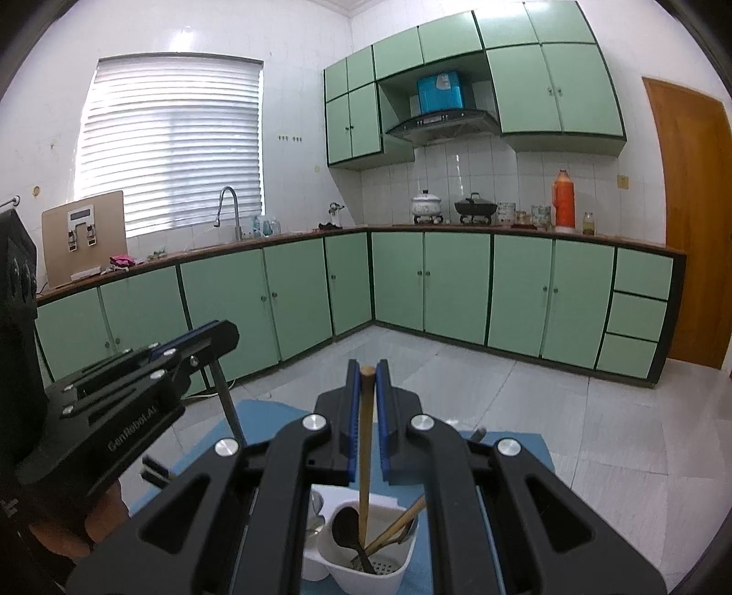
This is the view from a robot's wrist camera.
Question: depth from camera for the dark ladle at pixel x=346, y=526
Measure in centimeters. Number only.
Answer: 18.4

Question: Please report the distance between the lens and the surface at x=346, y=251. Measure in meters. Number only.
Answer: 1.924

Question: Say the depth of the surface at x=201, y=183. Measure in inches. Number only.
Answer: 60.7

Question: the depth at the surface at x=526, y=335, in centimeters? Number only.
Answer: 144.3

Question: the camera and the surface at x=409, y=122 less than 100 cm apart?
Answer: no

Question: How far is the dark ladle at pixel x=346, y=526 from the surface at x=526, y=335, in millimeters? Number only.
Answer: 1567

